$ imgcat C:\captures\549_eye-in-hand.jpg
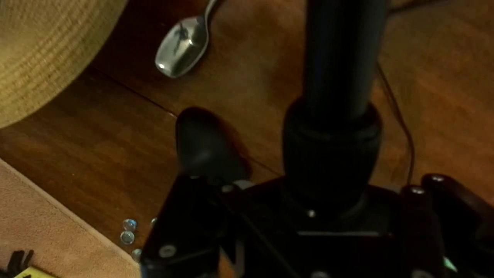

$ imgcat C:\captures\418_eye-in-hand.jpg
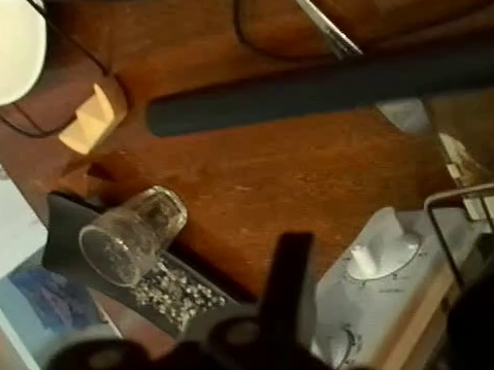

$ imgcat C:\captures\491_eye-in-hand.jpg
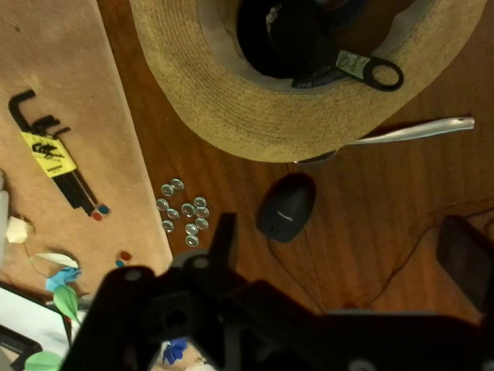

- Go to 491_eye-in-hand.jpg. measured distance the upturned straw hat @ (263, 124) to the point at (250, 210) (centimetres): 21.5
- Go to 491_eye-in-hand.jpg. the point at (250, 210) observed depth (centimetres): 53.7
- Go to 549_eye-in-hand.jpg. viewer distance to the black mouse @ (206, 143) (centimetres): 28.1
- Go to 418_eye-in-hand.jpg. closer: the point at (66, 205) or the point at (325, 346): point at (325, 346)
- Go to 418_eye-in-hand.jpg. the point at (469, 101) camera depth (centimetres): 37.8
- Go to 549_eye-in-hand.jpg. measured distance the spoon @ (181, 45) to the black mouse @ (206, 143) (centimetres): 9.6
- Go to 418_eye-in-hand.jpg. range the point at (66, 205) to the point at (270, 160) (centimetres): 18.3
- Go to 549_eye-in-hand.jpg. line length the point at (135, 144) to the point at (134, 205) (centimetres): 8.2
